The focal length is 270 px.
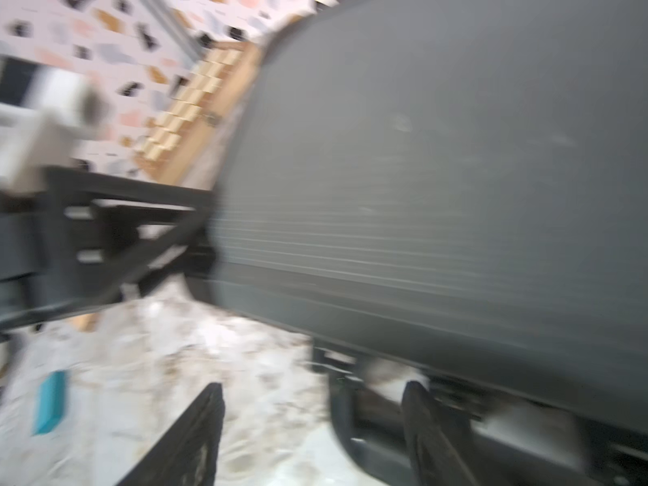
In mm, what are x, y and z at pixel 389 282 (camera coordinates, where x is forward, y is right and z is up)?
(101, 24, -13)

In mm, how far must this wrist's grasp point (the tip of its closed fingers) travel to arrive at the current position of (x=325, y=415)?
111

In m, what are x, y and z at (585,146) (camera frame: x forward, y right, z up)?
(0.089, 0.082, 0.029)

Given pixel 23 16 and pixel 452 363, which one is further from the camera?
pixel 23 16

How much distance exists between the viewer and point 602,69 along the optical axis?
0.313 ft

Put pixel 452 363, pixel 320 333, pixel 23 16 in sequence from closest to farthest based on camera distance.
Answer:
pixel 452 363 < pixel 320 333 < pixel 23 16

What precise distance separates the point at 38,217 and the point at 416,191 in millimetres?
163

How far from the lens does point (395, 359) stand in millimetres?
98

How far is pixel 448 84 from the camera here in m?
0.121

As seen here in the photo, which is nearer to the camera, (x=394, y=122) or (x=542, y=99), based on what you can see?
(x=542, y=99)

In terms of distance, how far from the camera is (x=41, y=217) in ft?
0.378

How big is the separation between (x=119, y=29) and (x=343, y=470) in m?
0.718

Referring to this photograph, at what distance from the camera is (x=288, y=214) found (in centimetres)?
13.5

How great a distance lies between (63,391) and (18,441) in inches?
3.80

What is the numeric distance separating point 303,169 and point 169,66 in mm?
623

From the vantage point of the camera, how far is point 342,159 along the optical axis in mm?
132

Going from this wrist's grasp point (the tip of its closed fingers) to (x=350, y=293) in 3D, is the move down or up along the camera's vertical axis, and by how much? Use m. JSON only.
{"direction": "up", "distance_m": 0.032}

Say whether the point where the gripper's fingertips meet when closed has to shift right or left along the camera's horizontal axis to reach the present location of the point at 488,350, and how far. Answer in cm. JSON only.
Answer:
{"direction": "right", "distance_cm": 5.1}

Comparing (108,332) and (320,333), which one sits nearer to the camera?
(320,333)

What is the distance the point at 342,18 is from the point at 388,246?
0.515 feet

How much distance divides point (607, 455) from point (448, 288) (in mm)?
84

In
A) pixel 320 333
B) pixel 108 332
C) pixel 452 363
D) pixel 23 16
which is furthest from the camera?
pixel 23 16

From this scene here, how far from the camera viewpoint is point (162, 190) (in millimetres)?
151

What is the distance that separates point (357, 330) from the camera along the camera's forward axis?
0.337 feet

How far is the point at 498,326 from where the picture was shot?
81 millimetres

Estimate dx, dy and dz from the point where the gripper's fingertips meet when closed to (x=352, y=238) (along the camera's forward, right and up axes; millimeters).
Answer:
(19, 15, 52)

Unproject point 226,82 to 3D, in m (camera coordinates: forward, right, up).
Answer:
(0.383, -0.141, 0.215)
